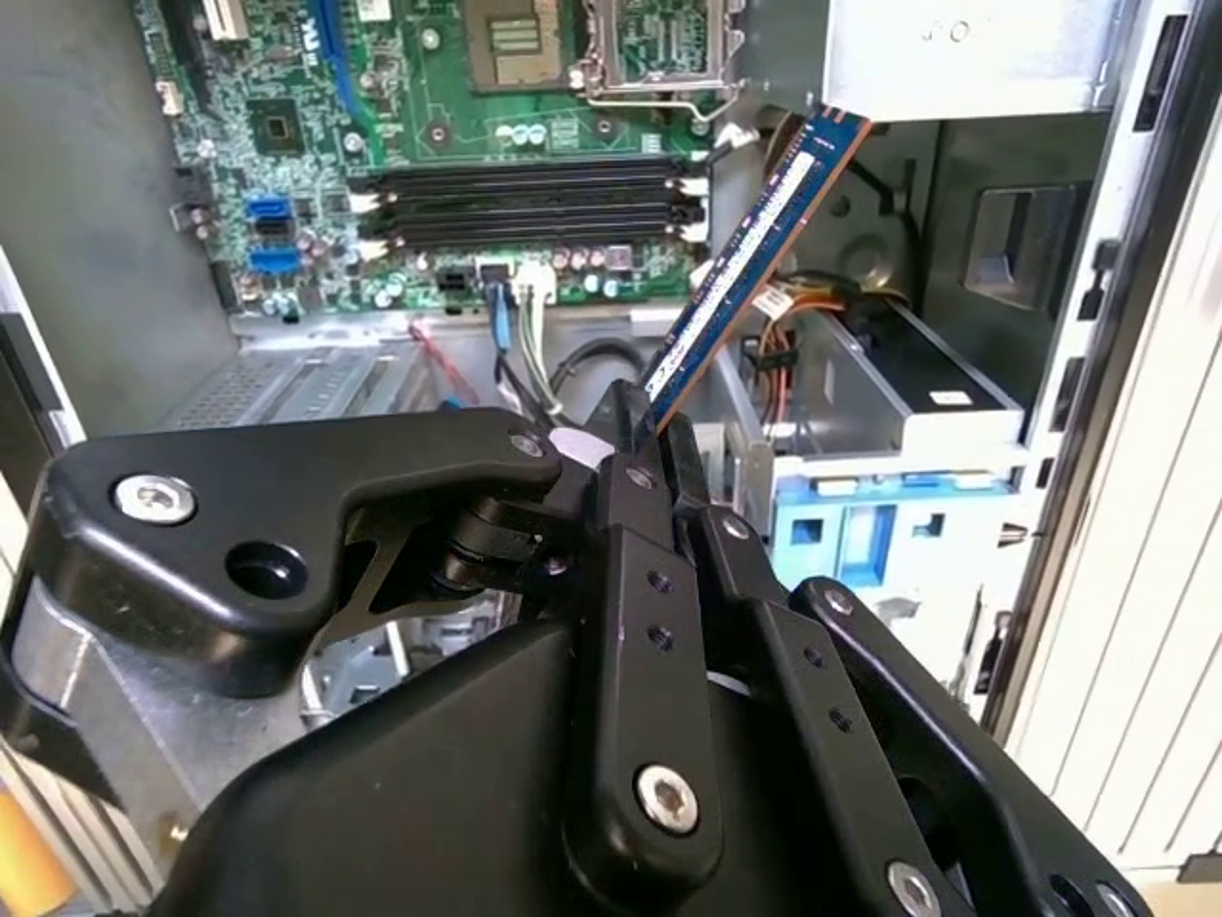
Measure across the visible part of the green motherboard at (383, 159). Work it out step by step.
Physical size: about 23.7 cm
Opposite edges: (180, 159), (699, 159)
Size in pixels = 699 - 180 = 519 px
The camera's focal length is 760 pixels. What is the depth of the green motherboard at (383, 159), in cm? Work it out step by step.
Distance from the camera = focal length * physical size / size in pixels = 760 * 23.7 / 519 = 34.7 cm
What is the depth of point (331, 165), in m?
0.345
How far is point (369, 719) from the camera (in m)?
0.066
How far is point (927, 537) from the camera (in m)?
0.269
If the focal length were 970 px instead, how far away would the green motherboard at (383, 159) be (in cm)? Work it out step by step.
Distance from the camera = focal length * physical size / size in pixels = 970 * 23.7 / 519 = 44.3 cm
